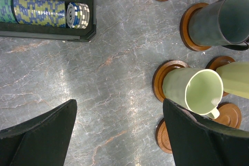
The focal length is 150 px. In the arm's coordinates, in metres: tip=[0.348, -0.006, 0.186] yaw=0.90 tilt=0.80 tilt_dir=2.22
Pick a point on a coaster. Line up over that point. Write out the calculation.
Coaster: at (159, 83)
Going straight down, the gripper lands at: (99, 83)
Gap right in the picture ~ 0.134 m
Gap up in the picture ~ -0.005 m
Picture right, in the arm's axes = (cos(yaw), sin(yaw)) = (cos(0.90), sin(0.90)) = (0.622, 0.783)
Picture up, in the arm's axes = (-sin(yaw), cos(yaw)) = (-0.783, 0.622)
Move = gap right * picture right + gap up * picture up = 0.134 * (0.622, 0.783) + (-0.005) * (-0.783, 0.622) = (0.087, 0.102) m
New position = tip + move = (0.348, -0.006) + (0.087, 0.102) = (0.435, 0.096) m
Distance to move = sqrt(0.087**2 + 0.102**2) = 0.134 m
Lined up to begin with (within 0.02 m)? 0.134 >= 0.02, so no
